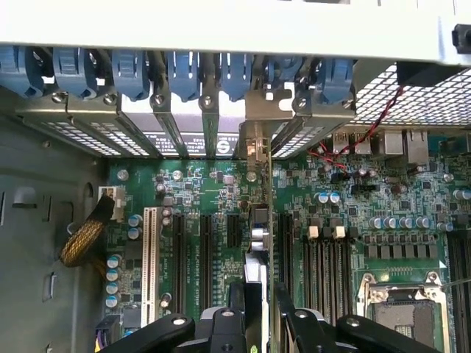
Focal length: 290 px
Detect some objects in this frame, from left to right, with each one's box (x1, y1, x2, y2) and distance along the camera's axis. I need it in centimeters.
- blue plastic clip: [0, 46, 44, 98]; 10.4 cm
- blue plastic clip: [53, 48, 97, 99]; 10.5 cm
- braided cable bundle: [60, 195, 115, 267]; 15.2 cm
- green computer motherboard: [107, 153, 470, 352]; 23.4 cm
- blue plastic clip: [112, 50, 150, 101]; 10.9 cm
- blue capacitor: [128, 214, 143, 227]; 21.8 cm
- white expansion slot: [141, 207, 162, 327]; 21.1 cm
- blue plastic clip: [167, 51, 200, 102]; 11.1 cm
- black memory slot: [172, 215, 187, 314]; 21.8 cm
- black expansion slot: [199, 215, 213, 312]; 21.9 cm
- blue plastic clip: [221, 54, 252, 101]; 11.1 cm
- black expansion slot: [227, 213, 242, 248]; 22.2 cm
- blue plastic clip: [266, 56, 303, 89]; 11.7 cm
- black expansion slot: [277, 214, 294, 298]; 22.3 cm
- black memory slot: [303, 238, 315, 309]; 22.8 cm
- black expansion slot: [304, 240, 351, 325]; 22.7 cm
- blue plastic clip: [318, 59, 353, 104]; 11.3 cm
- black memory slot: [340, 240, 353, 316]; 22.8 cm

